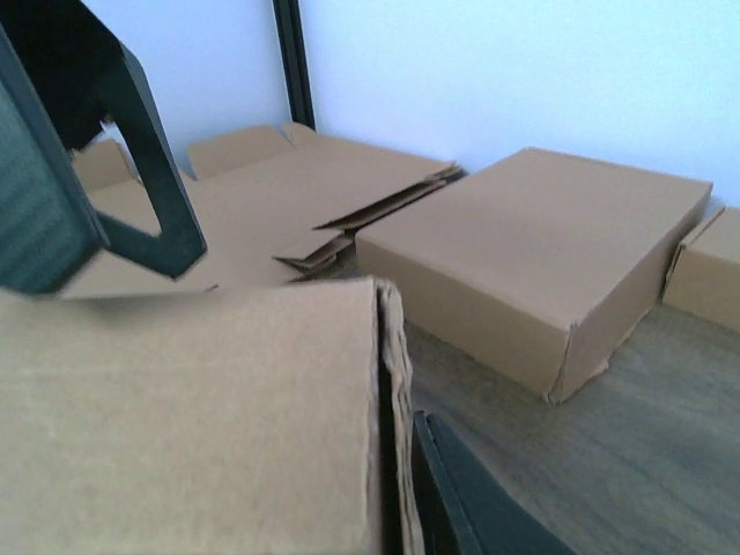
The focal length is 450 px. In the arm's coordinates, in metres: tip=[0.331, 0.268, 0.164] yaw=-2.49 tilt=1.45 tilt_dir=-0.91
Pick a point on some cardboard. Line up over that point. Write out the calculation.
Cardboard: pixel (220, 421)
Going straight down, the gripper lands at: (375, 440)
Error right in the picture ≈ -0.025 m
Error up in the picture ≈ -0.013 m, ignoring height (the point only appears above the landing spot because of the viewpoint)
Picture right, in the arm's axes = (cos(yaw), sin(yaw)) = (cos(-2.49), sin(-2.49)) = (-0.795, -0.606)
Picture up, in the arm's axes = (-sin(yaw), cos(yaw)) = (0.606, -0.795)
Move = error right × picture right + error up × picture up = -0.025 × (-0.795, -0.606) + (-0.013) × (0.606, -0.795) = (0.012, 0.025) m
New position = tip + move = (0.331, 0.268) + (0.012, 0.025) = (0.343, 0.293) m
Length of the move = √(0.012² + 0.025²) = 0.028 m
Lined up to begin with (within 0.02 m)? 0.028 ≥ 0.02, so no
